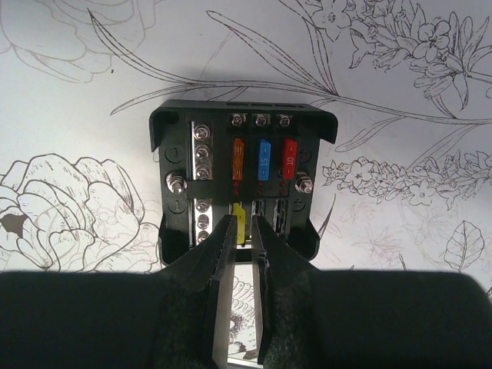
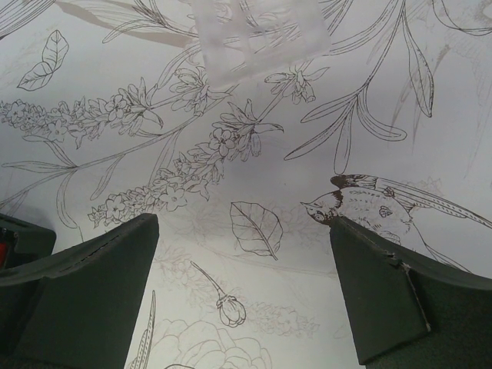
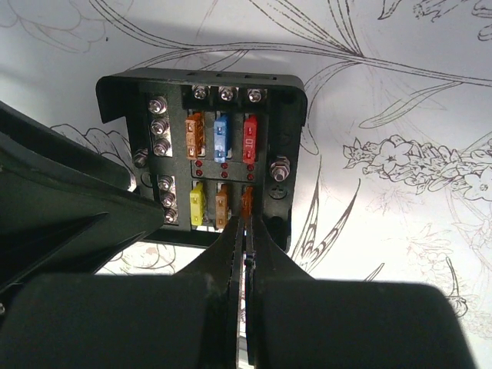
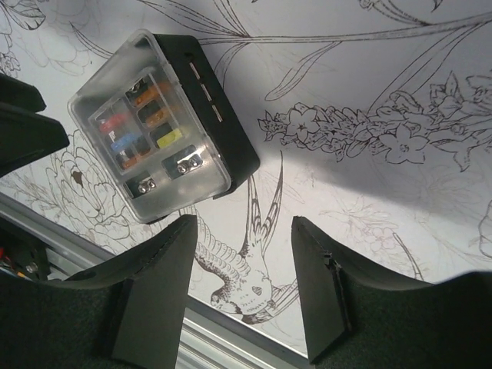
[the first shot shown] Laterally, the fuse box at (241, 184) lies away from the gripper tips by 0.2 cm right.
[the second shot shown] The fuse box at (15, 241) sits 21.9 cm from the camera.
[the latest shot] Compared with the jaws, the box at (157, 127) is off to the left.
